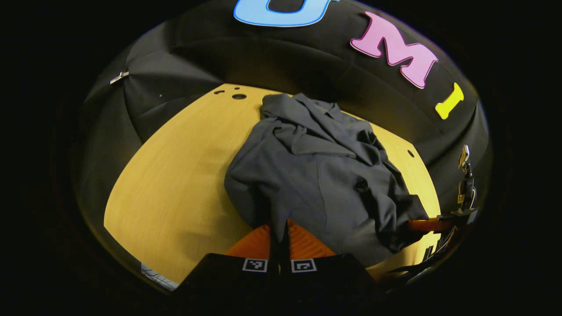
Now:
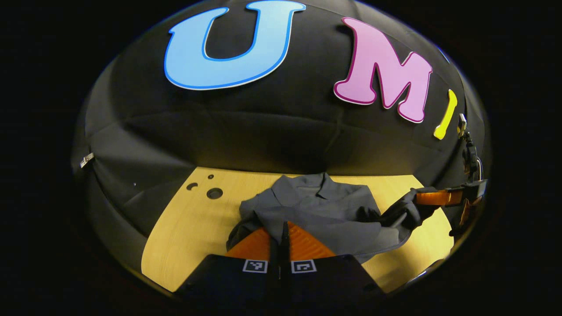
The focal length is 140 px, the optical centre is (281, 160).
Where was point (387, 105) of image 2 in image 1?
[391, 63]
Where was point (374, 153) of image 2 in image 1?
[377, 99]
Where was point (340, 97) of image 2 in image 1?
[353, 46]
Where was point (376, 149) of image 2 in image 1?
[379, 95]
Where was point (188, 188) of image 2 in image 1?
[215, 93]
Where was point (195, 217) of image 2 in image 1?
[218, 110]
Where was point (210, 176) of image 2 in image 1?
[237, 88]
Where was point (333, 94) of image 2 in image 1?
[349, 44]
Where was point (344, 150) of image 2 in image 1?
[352, 86]
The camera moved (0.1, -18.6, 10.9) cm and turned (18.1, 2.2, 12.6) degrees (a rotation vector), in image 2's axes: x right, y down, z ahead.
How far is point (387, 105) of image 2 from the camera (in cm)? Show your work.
In image 1: (391, 63)
Lens distortion: too large to triangulate
Depth by eye: about 25.6 cm
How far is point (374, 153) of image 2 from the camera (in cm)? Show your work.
In image 1: (377, 99)
Lens distortion: too large to triangulate
Depth by eye: about 39.7 cm
